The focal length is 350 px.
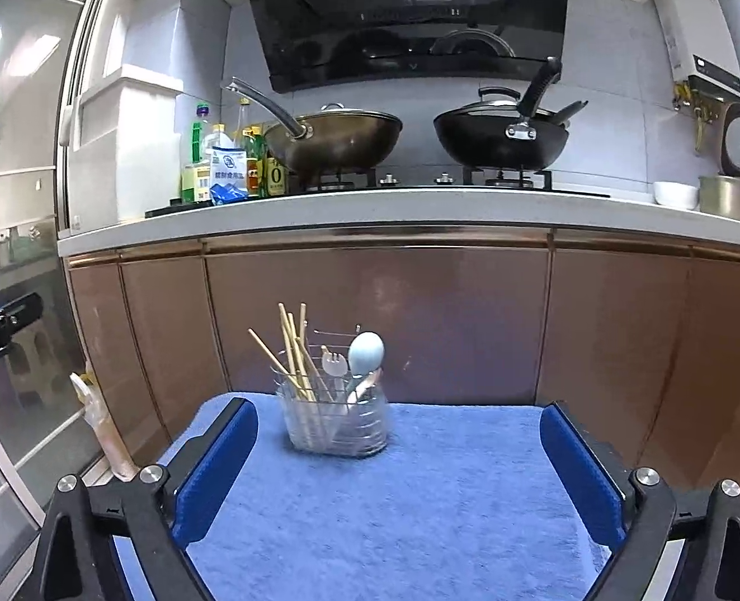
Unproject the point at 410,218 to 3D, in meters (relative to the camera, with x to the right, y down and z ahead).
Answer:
(0.054, -0.111, 0.457)

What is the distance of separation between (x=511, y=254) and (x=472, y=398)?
0.797 ft

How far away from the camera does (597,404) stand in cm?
49.7

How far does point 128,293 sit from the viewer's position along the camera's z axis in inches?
23.86

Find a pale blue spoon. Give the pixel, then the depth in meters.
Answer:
(364, 355), 0.379 meters

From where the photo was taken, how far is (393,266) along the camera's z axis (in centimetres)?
48.9

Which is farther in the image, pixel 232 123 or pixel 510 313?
pixel 232 123

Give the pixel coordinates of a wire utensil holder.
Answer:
(336,416)

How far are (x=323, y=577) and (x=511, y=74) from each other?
1.157 meters

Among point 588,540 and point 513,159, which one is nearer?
point 588,540

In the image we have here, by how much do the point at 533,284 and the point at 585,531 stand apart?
0.344 m

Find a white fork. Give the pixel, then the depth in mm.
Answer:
(333, 366), 371 mm

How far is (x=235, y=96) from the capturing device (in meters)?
0.983

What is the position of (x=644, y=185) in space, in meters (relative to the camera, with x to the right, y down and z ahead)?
(0.888, -0.386, 0.818)

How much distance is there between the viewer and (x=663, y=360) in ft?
1.475

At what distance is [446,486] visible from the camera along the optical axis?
0.366 meters

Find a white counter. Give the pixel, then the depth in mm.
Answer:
[391, 207], 457 mm

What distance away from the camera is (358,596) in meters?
0.231

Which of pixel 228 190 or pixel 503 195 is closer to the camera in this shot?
pixel 503 195

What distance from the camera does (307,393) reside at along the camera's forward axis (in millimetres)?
430

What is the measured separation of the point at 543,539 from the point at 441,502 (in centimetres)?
12.7
